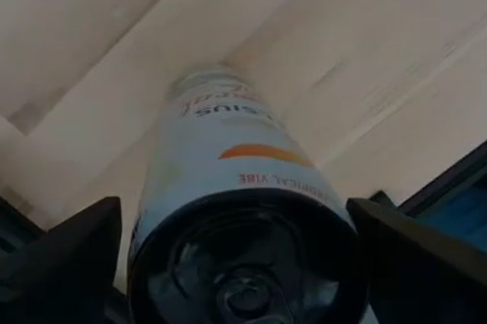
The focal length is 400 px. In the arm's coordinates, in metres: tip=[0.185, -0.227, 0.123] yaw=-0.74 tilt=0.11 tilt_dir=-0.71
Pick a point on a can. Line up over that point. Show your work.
Can: pixel (247, 280)
Going straight down, the gripper lands at: (242, 218)
Error right in the image ≈ -0.004 m
Error up in the image ≈ -0.003 m
Image right, in the arm's axes = (cos(yaw), sin(yaw)) = (cos(-0.74), sin(-0.74)) = (0.738, -0.674)
Image up, in the arm's axes = (-sin(yaw), cos(yaw)) = (0.674, 0.738)
Move = error right * image right + error up * image up = -0.004 * (0.738, -0.674) + (-0.003) * (0.674, 0.738) = (-0.005, 0.000) m
New position = tip + move = (0.185, -0.227) + (-0.005, 0.000) = (0.180, -0.227) m
Length of the move = sqrt((-0.005)^2 + 0.000^2) = 0.005 m
Lined up already (within 0.02 m)? 0.005 < 0.02, so yes
